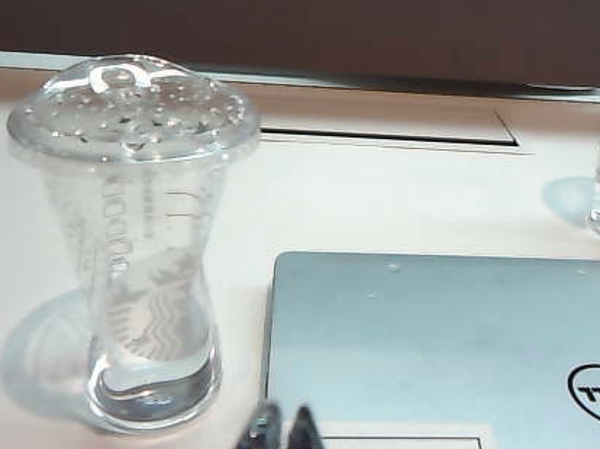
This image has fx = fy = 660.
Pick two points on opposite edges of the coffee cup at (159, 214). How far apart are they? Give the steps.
True size: about 16.5 cm
Edge pixels: (111, 57), (213, 391)
Size in the image = sqrt((213 - 111)^2 + (391 - 57)^2) = 349 px
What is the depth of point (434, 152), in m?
0.607
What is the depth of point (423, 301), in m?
0.369
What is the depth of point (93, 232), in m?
0.238
